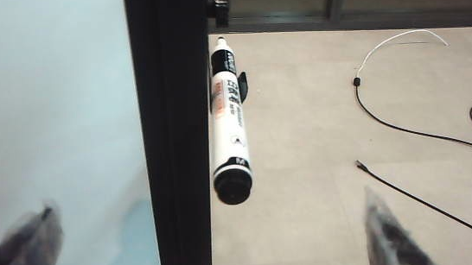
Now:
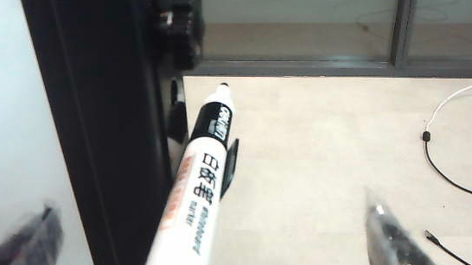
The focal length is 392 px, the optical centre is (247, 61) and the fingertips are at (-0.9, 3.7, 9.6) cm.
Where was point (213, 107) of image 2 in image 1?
[221, 53]
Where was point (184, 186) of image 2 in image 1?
[222, 97]
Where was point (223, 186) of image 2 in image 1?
[241, 98]
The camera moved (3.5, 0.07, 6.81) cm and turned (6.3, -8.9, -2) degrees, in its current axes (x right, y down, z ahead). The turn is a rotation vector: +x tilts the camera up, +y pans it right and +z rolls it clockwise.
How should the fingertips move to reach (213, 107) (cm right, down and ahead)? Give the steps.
Same point in image 1: (221, 53)
Lens distortion: small
With the camera's turn undone = (221, 53) rotated by (-6.3, 8.9, 2) degrees = (282, 96)
Disparity in x = 282 - 213 = 69 px
Pixels from centre = 282 - 247 = 35 px
Depth = (focal length * move right - pixels from centre * move ahead) / disparity = (392 * 3.5 - 35 * 6.81) / 69 = (1372 - 238.35) / 69 = 1133.65 / 69 = 16.4 cm
Right of the camera = (x - centre x) * depth / focal length = (213 - 247) * 16.4 / 392 = -1.4 cm
Down from the camera = (y - centre y) * depth / focal length = (107 - 61) * 16.4 / 392 = 1.9 cm
Offset = (right, down, depth) - fingertips = (-1.4, 1.9, 16.4) - (-0.9, 3.7, 9.6) = (-0.5, -1.8, 6.8) cm
Is that point where the fingertips would close? no
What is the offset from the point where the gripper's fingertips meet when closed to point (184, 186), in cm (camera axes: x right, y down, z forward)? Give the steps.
Same point in image 1: (222, 97)
Lens distortion: small
With the camera's turn undone = (222, 97) rotated by (-6.3, 8.9, 2) degrees = (281, 141)
Disparity in x = 281 - 184 = 97 px
Pixels from centre = 281 - 247 = 34 px
Depth = (focal length * move right - pixels from centre * move ahead) / disparity = (392 * 3.5 - 34 * 6.81) / 97 = (1372 - 231.54) / 97 = 1140.46 / 97 = 11.8 cm
Right of the camera = (x - centre x) * depth / focal length = (184 - 247) * 11.8 / 392 = -1.9 cm
Down from the camera = (y - centre y) * depth / focal length = (186 - 61) * 11.8 / 392 = 3.8 cm
Offset = (right, down, depth) - fingertips = (-1.9, 3.8, 11.8) - (-0.9, 3.7, 9.6) = (-1.0, 0.1, 2.2) cm
Is that point where the fingertips would close? no
